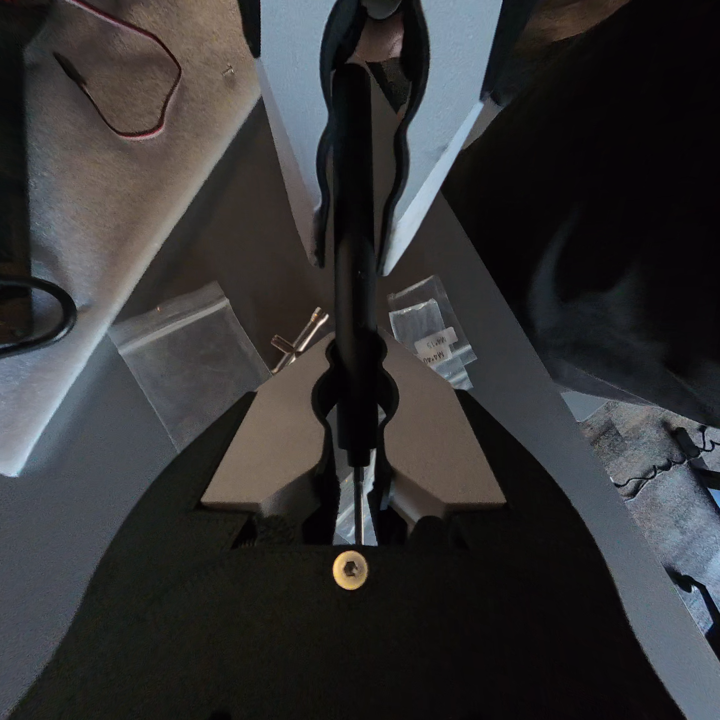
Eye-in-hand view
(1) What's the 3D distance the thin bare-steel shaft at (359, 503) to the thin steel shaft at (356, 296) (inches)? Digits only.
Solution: 3.2
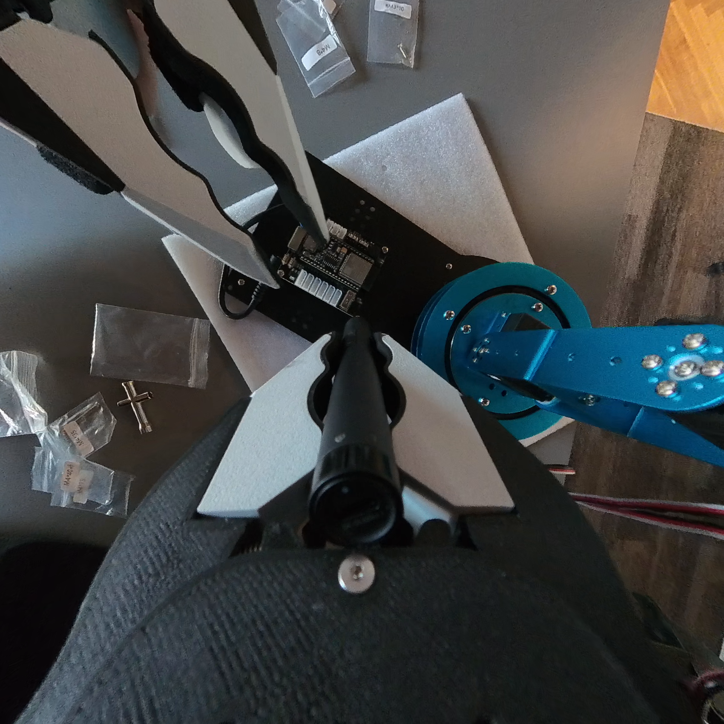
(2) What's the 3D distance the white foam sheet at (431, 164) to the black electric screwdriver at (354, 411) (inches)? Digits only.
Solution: 10.6
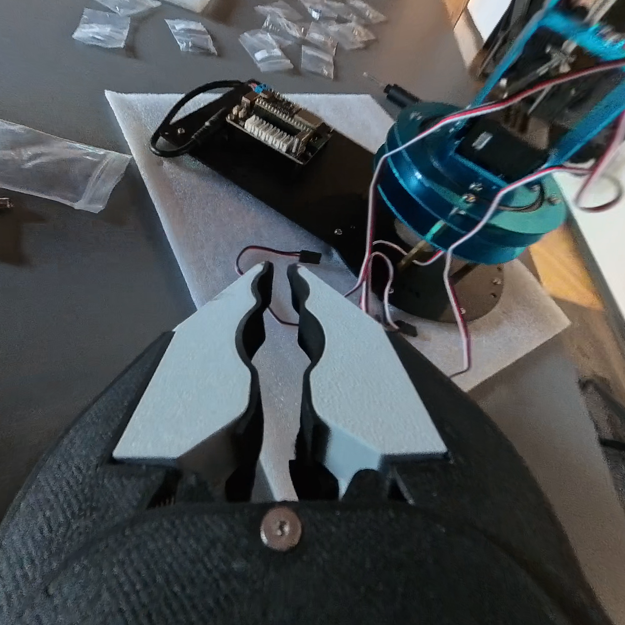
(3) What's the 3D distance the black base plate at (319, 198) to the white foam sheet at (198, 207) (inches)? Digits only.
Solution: 3.6
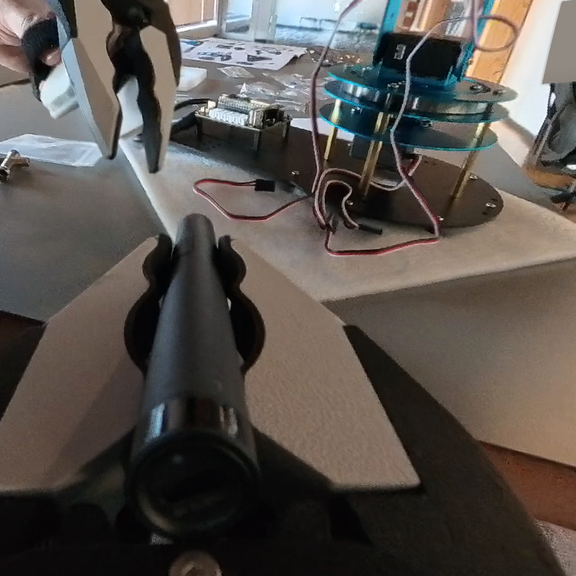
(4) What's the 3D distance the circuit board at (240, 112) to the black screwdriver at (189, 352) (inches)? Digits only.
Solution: 13.6
